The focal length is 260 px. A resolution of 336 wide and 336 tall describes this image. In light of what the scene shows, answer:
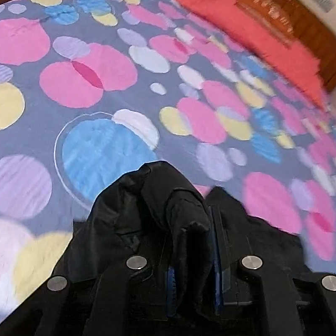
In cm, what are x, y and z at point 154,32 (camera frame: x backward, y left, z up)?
(-66.9, 4.7, 38.8)

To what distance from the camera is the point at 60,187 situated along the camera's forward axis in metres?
0.286

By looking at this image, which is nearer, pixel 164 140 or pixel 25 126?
pixel 25 126

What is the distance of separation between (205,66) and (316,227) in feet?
1.736

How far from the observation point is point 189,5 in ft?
3.328

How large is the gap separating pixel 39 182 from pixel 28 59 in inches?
9.43

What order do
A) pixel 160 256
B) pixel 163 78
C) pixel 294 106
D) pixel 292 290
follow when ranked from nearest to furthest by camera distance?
pixel 292 290, pixel 160 256, pixel 163 78, pixel 294 106

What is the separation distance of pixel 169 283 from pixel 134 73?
0.489 m

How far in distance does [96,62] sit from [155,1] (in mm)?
604

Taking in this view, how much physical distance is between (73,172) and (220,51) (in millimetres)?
742

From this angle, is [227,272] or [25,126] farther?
[25,126]

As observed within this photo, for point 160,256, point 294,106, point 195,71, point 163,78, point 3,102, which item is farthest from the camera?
point 294,106

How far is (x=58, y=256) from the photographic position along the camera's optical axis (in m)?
0.240

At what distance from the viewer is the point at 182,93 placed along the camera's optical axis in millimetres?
548

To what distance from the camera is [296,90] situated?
106.8cm

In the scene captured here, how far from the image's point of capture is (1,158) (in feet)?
0.851

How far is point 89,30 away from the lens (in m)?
0.511

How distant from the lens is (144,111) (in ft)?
1.478

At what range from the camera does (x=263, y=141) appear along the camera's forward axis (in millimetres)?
602

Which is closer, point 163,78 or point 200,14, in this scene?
point 163,78

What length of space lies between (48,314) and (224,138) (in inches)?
19.89

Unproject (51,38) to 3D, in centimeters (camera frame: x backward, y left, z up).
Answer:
(-43.0, 24.0, 25.0)

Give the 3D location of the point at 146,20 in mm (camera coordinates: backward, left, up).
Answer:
(-691, 76, 443)
